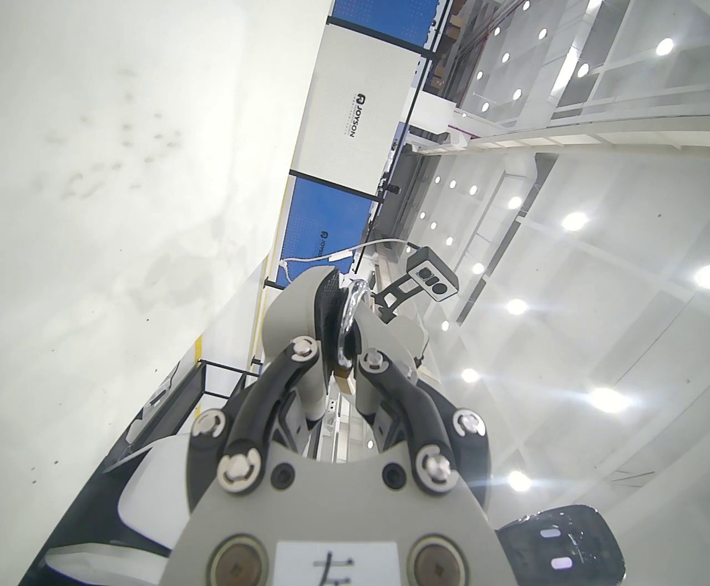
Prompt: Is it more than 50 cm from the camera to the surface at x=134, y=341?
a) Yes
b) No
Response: b

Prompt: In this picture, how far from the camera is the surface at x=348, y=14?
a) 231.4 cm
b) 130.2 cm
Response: a

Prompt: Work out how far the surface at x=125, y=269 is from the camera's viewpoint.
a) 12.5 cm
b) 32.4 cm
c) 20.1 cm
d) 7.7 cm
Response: c

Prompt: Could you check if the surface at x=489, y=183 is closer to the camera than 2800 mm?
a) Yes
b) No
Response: b

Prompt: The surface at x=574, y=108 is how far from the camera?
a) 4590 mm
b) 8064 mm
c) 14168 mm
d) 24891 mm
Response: a

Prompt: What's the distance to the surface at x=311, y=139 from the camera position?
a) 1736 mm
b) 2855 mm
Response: b

